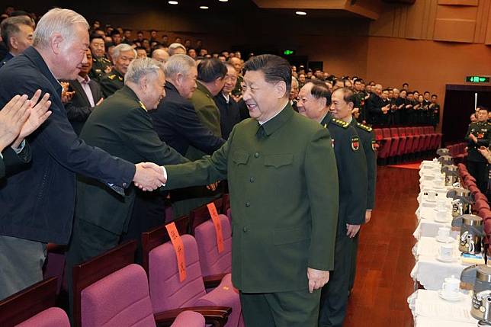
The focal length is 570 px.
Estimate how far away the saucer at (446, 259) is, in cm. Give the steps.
Edge pixels: (436, 259), (459, 259)
True size ≈ 14.1 cm
Size in pixels = 459 − 436 = 23 px
Depth = focal length × true size ÷ size in pixels = 570 × 14.1 ÷ 23 = 349.4 cm
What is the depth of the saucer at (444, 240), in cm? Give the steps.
Edge pixels: (436, 240), (455, 239)
True size ≈ 13.0 cm
Size in pixels = √((455 − 436)² + (240 − 239)²) = 19 px
Depth = focal length × true size ÷ size in pixels = 570 × 13.0 ÷ 19 = 390.0 cm
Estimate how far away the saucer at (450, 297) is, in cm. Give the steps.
Edge pixels: (438, 294), (466, 295)
True size ≈ 13.3 cm
Size in pixels = √((466 − 438)² + (295 − 294)²) = 28 px
Depth = focal length × true size ÷ size in pixels = 570 × 13.3 ÷ 28 = 270.8 cm
